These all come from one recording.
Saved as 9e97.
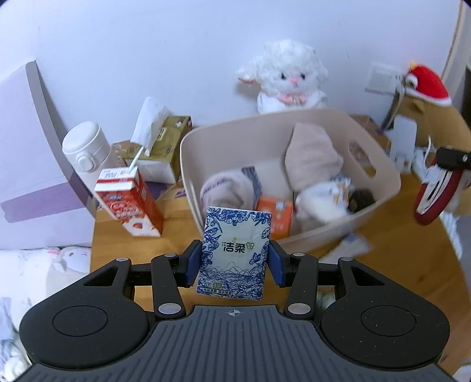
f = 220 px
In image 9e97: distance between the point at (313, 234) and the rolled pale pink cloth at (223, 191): 11.8 centimetres.
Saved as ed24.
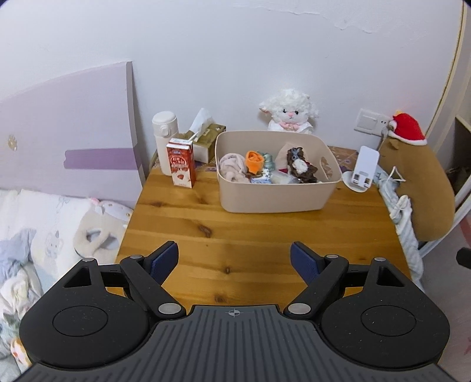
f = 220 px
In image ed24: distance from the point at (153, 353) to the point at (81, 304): 3.4 centimetres.
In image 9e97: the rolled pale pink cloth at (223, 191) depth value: 26.4 centimetres.
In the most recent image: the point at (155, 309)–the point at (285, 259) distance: 44.7 centimetres.
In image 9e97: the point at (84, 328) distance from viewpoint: 4.3 centimetres.
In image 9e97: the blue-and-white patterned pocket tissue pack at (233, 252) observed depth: 12.9 centimetres.
